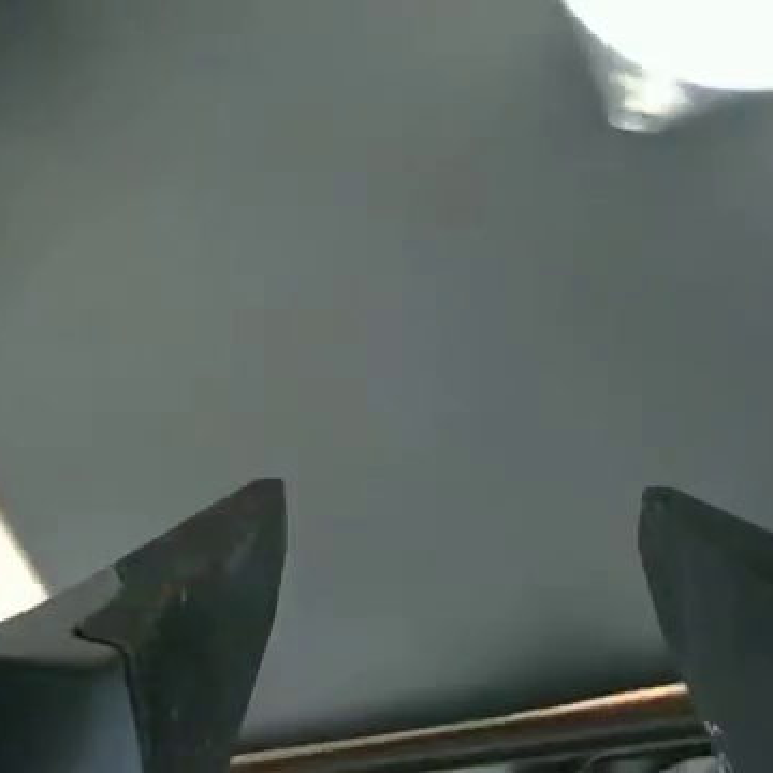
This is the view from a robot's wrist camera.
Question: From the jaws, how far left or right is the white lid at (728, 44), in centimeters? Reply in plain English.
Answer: To line the gripper up with the white lid at (728, 44), it needs to move 2.4 centimeters to the right.

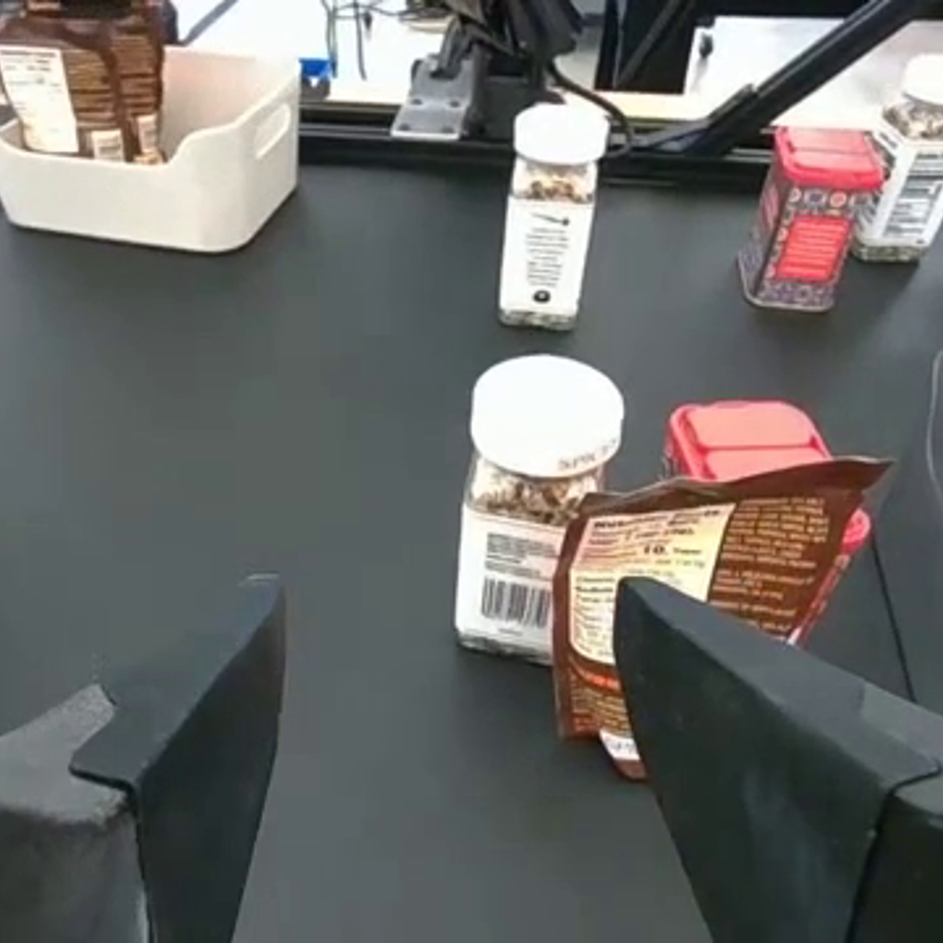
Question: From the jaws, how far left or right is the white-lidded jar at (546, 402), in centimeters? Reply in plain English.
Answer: To line the gripper up with the white-lidded jar at (546, 402), it needs to move 4.3 centimeters to the right.

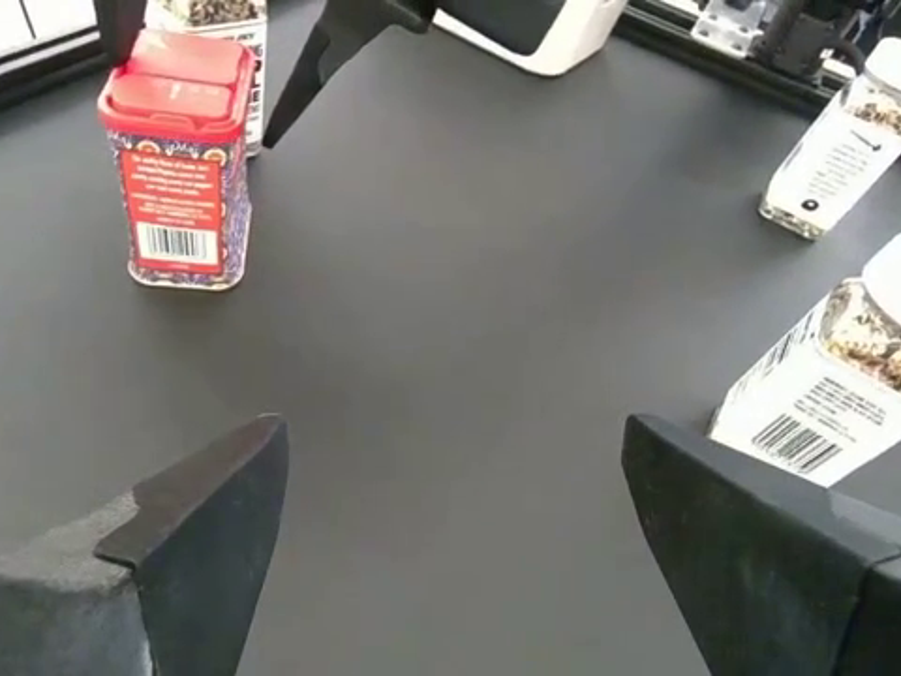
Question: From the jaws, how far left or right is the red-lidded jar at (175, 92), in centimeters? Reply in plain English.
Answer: To line the gripper up with the red-lidded jar at (175, 92), it needs to move 8.7 centimeters to the left.

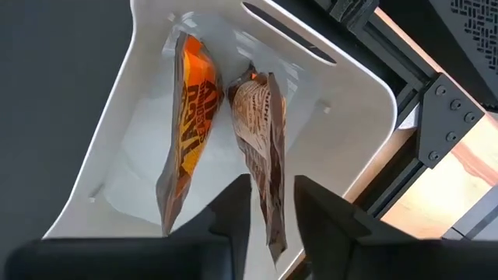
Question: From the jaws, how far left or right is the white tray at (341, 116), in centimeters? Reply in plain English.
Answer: To line the gripper up with the white tray at (341, 116), it needs to move 5.1 centimeters to the right.

